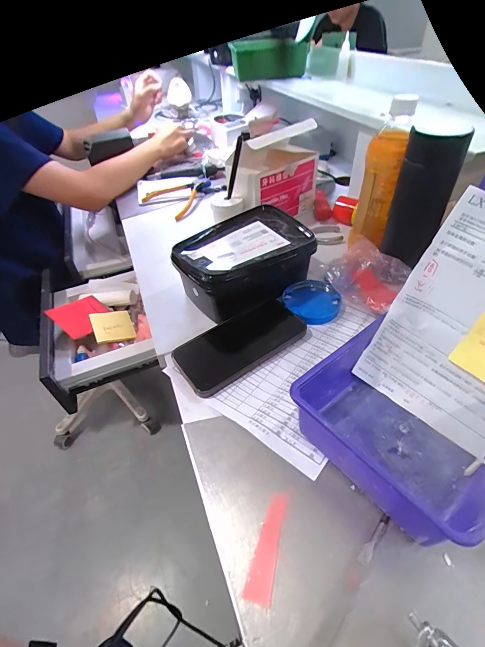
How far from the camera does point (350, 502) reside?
10.96 inches

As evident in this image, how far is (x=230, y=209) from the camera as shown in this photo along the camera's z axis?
0.561 meters

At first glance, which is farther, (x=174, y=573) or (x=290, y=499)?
(x=174, y=573)

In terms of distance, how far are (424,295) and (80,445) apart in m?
1.338

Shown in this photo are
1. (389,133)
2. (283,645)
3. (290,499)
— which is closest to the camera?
(283,645)

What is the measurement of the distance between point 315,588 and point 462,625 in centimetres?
9.6

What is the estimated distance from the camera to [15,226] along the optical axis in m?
0.815

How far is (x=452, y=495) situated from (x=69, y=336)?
25.31 inches

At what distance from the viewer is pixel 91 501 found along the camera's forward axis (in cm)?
111.7

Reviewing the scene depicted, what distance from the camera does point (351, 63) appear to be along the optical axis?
0.787 meters

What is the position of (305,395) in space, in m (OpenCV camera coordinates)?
(0.055, 0.064, 0.293)

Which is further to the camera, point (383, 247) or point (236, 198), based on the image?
point (236, 198)

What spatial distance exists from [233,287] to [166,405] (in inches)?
37.05

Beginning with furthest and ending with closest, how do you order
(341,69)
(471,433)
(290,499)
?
(341,69), (471,433), (290,499)

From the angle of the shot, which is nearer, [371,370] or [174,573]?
[371,370]

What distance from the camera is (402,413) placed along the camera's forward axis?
0.335m

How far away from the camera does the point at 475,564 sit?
24.7 centimetres

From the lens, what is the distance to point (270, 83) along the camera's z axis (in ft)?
2.727

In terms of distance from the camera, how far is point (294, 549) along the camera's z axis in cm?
25.7

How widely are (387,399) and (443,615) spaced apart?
0.563 feet

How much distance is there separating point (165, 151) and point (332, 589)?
93.9 centimetres

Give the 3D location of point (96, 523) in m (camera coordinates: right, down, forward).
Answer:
(-0.468, 0.640, 1.061)

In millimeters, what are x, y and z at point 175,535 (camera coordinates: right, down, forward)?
(-210, 660, 1035)
